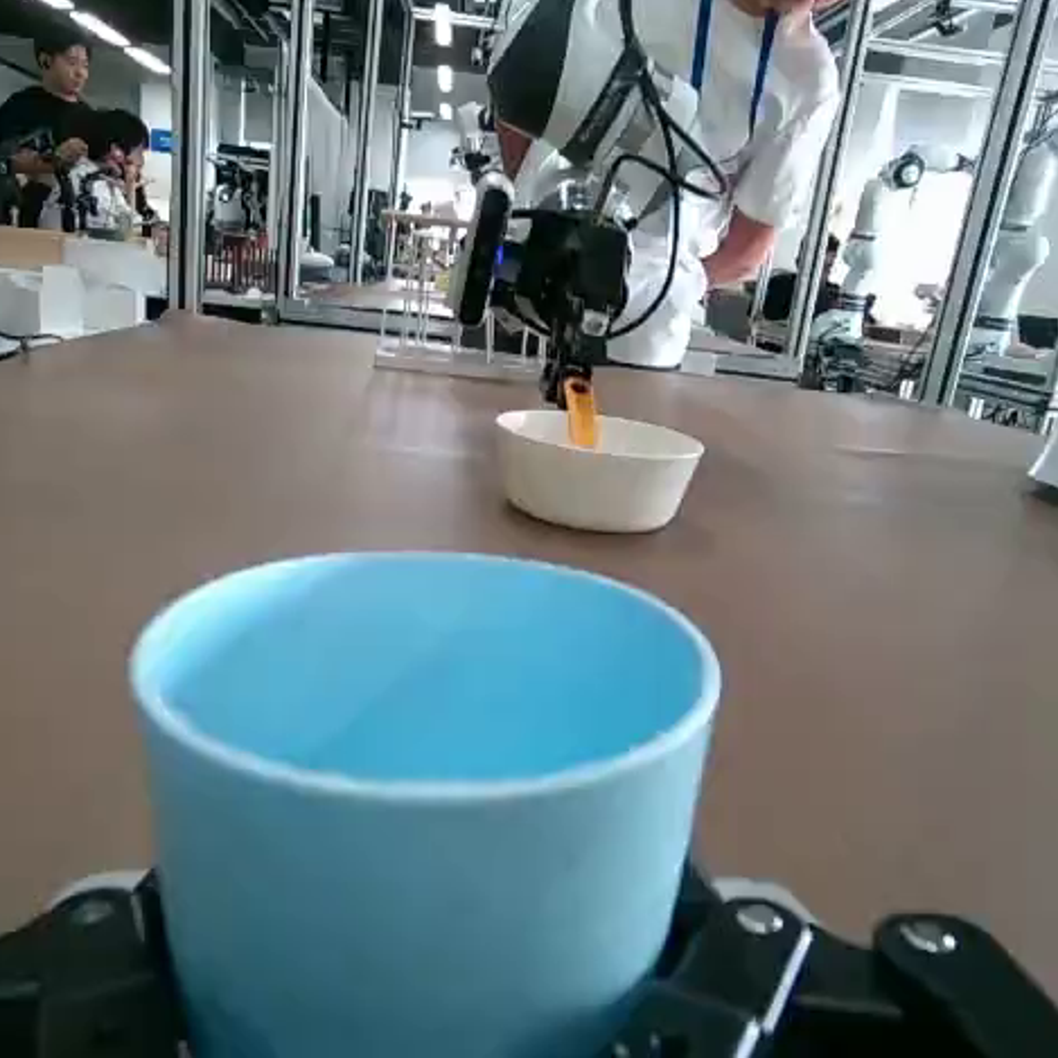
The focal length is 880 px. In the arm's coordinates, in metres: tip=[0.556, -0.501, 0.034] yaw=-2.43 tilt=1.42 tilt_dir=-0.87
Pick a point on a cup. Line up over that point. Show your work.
Cup: at (425, 801)
Where the gripper would land: (425, 985)
Gap right in the picture ≈ 0.000 m
Gap up in the picture ≈ -0.071 m (measured in the arm's xy plane; from this camera angle, the point appears above the landing spot)
Picture right, in the arm's axes = (cos(yaw), sin(yaw)) = (cos(-2.43), sin(-2.43)) = (-0.757, -0.653)
Picture up, in the arm's axes = (-sin(yaw), cos(yaw)) = (0.653, -0.757)
Move = gap right * picture right + gap up * picture up = 0.000 * (-0.757, -0.653) + (-0.071) * (0.653, -0.757) = (-0.046, 0.054) m
Target = tip + move = (0.556, -0.501) + (-0.046, 0.054) = (0.510, -0.447) m
Distance to move = sqrt((-0.046)^2 + 0.054^2) = 0.071 m
Lined up before moving (within 0.02 m)? 0.071 >= 0.02, so no
